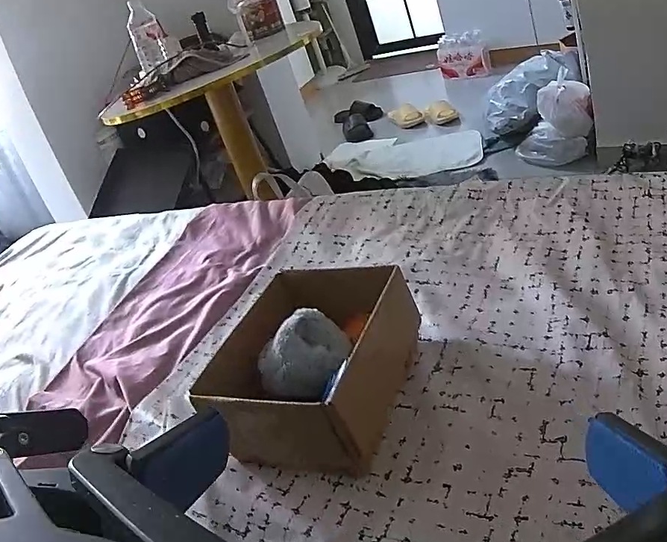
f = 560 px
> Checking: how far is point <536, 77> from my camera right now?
1.72 meters
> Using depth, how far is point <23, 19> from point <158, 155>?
0.71 meters
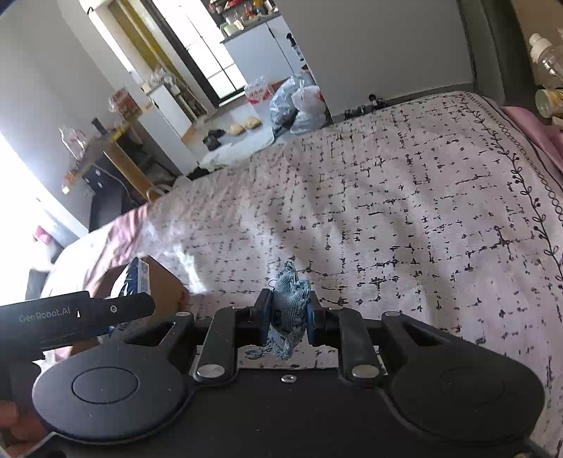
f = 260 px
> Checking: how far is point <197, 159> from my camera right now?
2.06 meters
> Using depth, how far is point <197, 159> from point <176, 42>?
1.78 meters
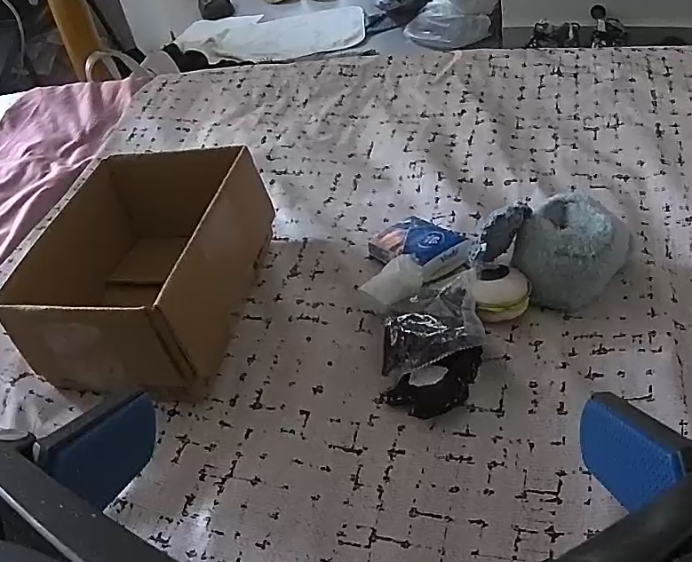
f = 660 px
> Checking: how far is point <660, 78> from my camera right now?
0.64 meters
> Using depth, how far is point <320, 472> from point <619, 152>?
0.41 meters
